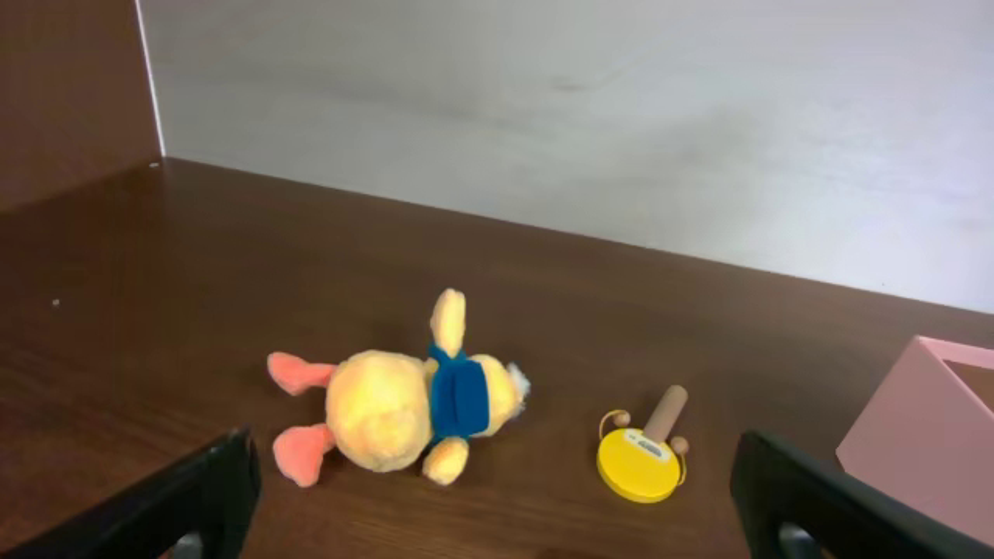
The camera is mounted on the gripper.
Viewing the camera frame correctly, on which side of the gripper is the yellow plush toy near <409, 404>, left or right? left
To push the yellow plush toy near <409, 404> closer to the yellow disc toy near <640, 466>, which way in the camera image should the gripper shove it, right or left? right
